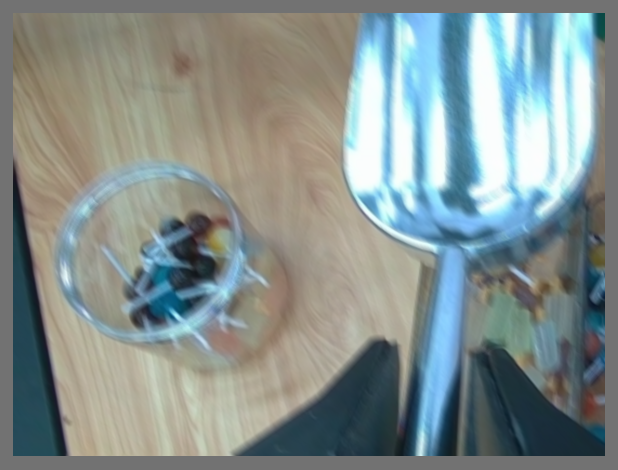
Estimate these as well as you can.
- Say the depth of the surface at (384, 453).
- 111 mm
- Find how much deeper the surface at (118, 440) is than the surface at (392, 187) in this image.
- 234 mm
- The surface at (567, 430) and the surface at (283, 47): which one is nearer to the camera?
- the surface at (567, 430)
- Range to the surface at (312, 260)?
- 420 mm
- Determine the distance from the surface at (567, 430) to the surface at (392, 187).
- 93 mm
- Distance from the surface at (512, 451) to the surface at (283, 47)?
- 418 mm
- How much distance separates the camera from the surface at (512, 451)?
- 84 mm
